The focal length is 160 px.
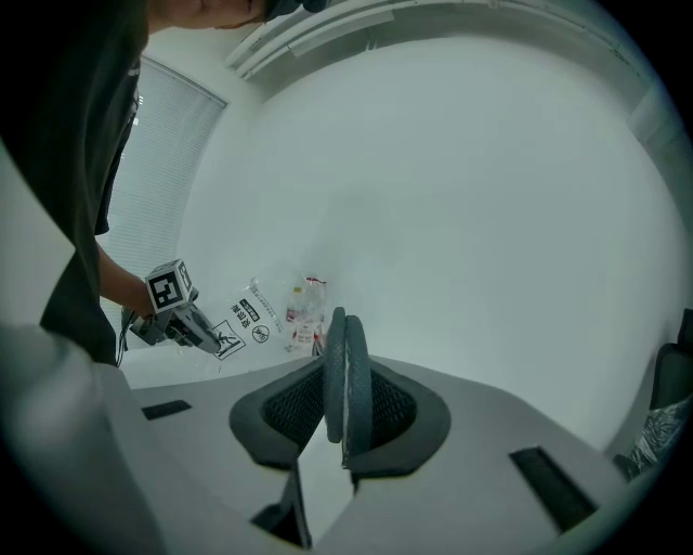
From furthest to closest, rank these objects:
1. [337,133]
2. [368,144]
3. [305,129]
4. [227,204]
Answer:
[227,204], [305,129], [337,133], [368,144]

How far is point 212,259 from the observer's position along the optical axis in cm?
92.0

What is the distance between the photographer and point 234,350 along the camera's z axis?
0.923 feet

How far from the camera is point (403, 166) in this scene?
0.461 metres

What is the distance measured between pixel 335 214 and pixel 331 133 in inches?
16.51

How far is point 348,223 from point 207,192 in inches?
46.41

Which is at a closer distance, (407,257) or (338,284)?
(407,257)

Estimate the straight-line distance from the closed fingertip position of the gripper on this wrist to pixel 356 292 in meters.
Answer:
0.400

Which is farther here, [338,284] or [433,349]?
[338,284]

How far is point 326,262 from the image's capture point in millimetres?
558

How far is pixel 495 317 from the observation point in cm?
33.0

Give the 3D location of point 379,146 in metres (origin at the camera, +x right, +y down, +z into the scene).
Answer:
(0.125, -0.458, 0.501)

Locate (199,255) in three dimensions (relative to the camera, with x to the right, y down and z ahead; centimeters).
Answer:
(-107.2, -13.3, 97.3)

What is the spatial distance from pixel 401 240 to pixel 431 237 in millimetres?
86

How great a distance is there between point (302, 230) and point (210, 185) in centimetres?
100.3

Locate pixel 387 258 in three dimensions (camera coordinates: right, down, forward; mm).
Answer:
(124, -43, 470)

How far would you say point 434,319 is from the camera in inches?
15.83

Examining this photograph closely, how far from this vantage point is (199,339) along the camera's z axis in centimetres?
23.6

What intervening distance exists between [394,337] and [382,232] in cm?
31.4

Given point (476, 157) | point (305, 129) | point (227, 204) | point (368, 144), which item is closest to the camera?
point (476, 157)

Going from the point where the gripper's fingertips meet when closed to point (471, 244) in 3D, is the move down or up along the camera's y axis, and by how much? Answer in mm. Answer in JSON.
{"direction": "up", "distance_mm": 130}

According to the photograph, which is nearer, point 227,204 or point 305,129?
point 305,129

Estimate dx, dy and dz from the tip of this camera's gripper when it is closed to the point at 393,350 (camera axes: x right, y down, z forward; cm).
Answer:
(15.0, 17.4, 33.7)

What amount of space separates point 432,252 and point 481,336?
0.265 meters

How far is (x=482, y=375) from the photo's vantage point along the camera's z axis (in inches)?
12.84

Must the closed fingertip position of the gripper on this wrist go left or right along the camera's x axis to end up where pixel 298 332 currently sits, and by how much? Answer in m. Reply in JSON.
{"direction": "left", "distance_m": 0.141}

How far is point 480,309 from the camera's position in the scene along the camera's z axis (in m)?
0.351
